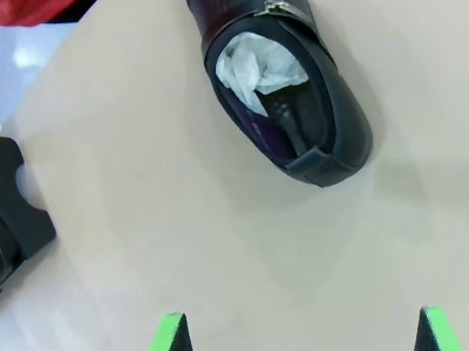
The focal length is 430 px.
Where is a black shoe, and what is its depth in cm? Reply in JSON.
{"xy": [319, 149], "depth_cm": 27.8}
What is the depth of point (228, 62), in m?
0.291
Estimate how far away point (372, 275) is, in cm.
36.6
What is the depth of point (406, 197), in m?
0.345
